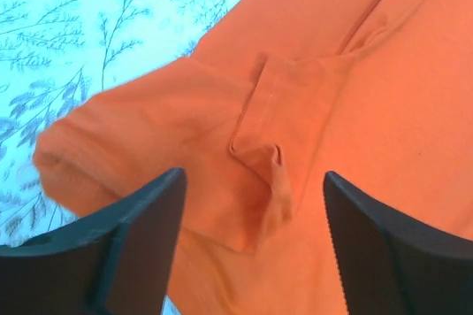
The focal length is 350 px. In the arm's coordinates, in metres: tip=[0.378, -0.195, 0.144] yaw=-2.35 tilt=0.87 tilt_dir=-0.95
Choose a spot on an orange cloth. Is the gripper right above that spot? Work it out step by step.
Orange cloth: at (382, 61)
Going straight down, the gripper lands at: (221, 154)
Gap right in the image ≈ 0.137 m
Gap up in the image ≈ 0.078 m
Image right, in the arm's axes = (cos(yaw), sin(yaw)) = (cos(-2.35), sin(-2.35)) = (-0.703, -0.711)
Image up, in the arm's axes = (-sin(yaw), cos(yaw)) = (0.711, -0.703)
Move = gap right × image right + gap up × image up = 0.137 × (-0.703, -0.711) + 0.078 × (0.711, -0.703) = (-0.041, -0.152) m
Target = tip + move = (0.378, -0.195) + (-0.041, -0.152) = (0.337, -0.347) m
Distance to move = √((-0.041)² + (-0.152)²) = 0.157 m
Lined up (within 0.02 m)? 0.157 ≥ 0.02, so no
